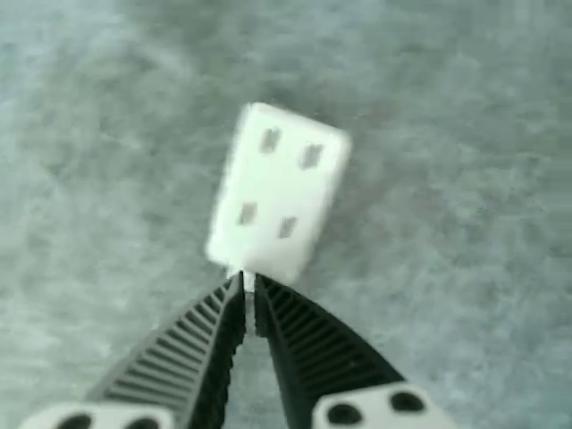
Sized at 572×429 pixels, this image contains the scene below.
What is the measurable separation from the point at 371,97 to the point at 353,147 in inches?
0.63

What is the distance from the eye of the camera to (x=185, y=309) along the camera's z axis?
0.105 meters

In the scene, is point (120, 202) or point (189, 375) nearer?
point (189, 375)

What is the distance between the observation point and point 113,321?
5.48 inches

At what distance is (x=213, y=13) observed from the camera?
124 mm

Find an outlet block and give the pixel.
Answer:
(277,200)

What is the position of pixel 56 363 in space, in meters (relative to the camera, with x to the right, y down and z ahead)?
(-0.080, 0.052, 0.142)

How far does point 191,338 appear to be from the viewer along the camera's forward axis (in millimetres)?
93

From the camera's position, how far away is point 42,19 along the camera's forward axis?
0.409 ft

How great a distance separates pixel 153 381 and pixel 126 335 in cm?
6.6

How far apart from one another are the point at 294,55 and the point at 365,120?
30 millimetres

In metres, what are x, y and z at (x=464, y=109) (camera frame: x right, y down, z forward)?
(0.056, -0.033, 0.127)

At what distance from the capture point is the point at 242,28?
0.408 feet

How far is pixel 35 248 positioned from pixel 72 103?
5.0 cm

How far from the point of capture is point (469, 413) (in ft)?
0.469

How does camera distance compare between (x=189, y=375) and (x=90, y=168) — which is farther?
(x=90, y=168)

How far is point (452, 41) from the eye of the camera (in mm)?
124
